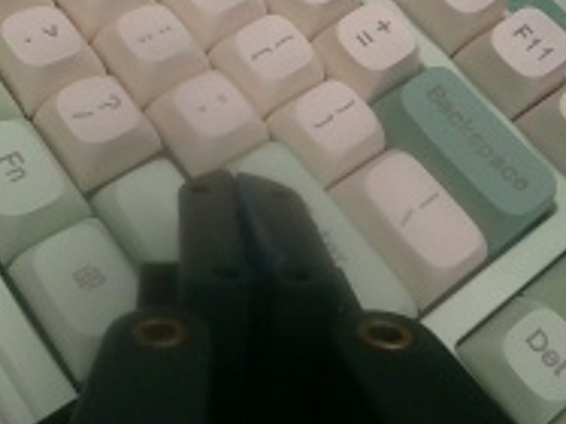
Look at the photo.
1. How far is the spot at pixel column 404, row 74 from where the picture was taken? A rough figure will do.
14 centimeters
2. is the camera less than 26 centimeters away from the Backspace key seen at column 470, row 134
Yep
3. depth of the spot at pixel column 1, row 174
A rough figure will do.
10 centimeters
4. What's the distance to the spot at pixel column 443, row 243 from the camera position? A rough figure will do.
12 centimeters
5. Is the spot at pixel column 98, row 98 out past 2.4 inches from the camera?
Yep
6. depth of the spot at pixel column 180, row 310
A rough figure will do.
7 centimeters
